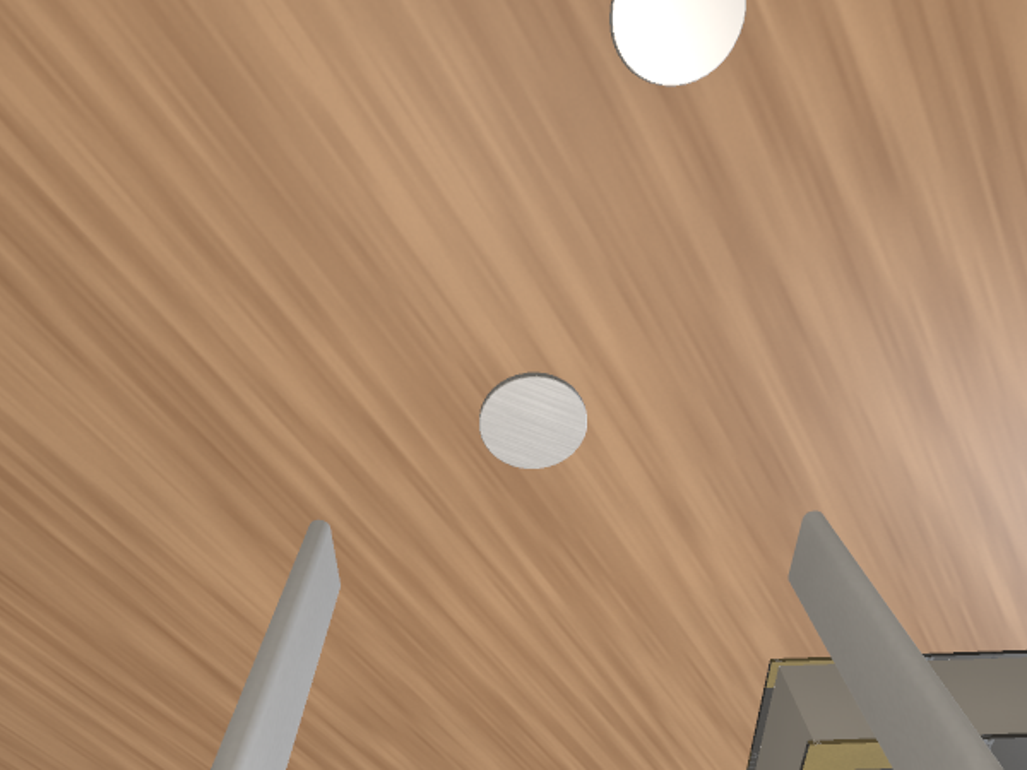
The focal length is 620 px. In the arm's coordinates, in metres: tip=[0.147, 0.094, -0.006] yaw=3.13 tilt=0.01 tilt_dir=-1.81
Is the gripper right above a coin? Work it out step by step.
Coin: pixel (533, 420)
Going straight down, the gripper lands at: (552, 462)
Gap right in the image ~ -0.005 m
Gap up in the image ~ 0.012 m
Image right, in the arm's axes = (cos(yaw), sin(yaw)) = (cos(3.13), sin(3.13)) = (-1.000, 0.012)
Image up, in the arm's axes = (-sin(yaw), cos(yaw)) = (-0.012, -1.000)
Move = gap right * image right + gap up * image up = -0.005 * (-1.000, 0.012) + 0.012 * (-0.012, -1.000) = (0.005, -0.012) m
Goal = tip + move = (0.147, 0.094) + (0.005, -0.012) = (0.152, 0.082) m
Length of the move = sqrt(0.005**2 + (-0.012)**2) = 0.013 m
Lined up (within 0.02 m)? 0.013 < 0.02, so yes
